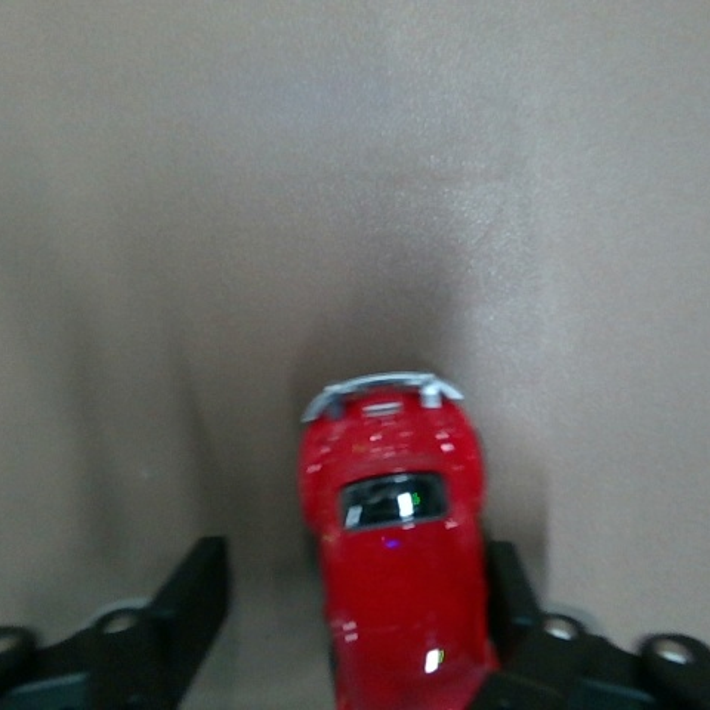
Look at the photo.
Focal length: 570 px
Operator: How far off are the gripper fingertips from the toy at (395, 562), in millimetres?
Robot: Roughly 43mm.
